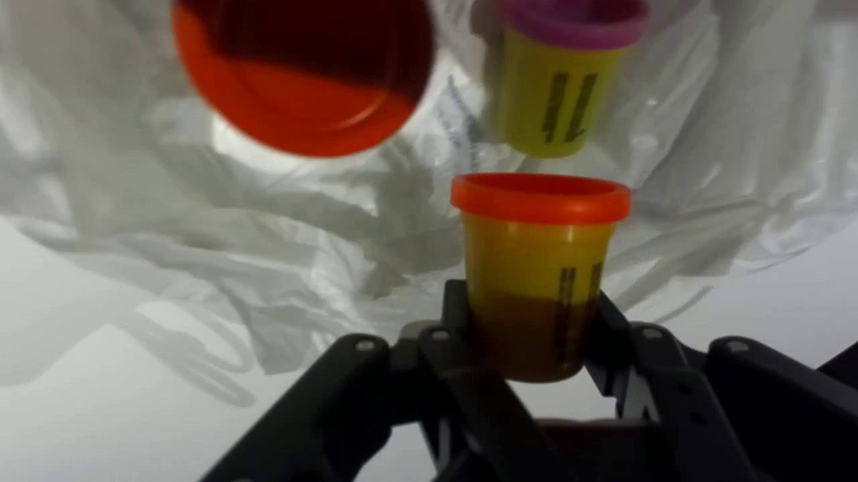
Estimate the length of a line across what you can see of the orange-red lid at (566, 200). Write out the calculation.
Actual span ≈ 4.5 cm
Endpoints: (451, 193), (630, 204)
Span in the image = √((630 - 451)² + (204 - 193)²) = 179 px
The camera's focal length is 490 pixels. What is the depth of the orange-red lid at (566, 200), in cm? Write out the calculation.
Distance from the camera = focal length × actual span / span in the image = 490 × 4.5 / 179 = 12.3 cm
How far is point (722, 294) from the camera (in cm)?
34.8
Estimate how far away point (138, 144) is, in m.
0.173
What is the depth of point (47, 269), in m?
0.223
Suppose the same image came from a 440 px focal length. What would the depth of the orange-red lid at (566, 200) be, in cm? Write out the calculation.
Distance from the camera = focal length × actual span / span in the image = 440 × 4.5 / 179 = 11.1 cm
